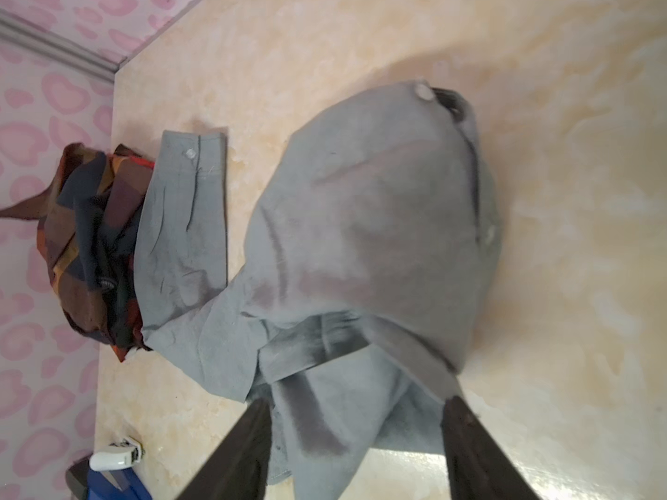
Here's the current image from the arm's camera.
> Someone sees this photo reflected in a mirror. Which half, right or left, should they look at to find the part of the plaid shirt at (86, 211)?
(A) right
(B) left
A
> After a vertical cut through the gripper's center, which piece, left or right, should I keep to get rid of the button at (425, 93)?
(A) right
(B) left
B
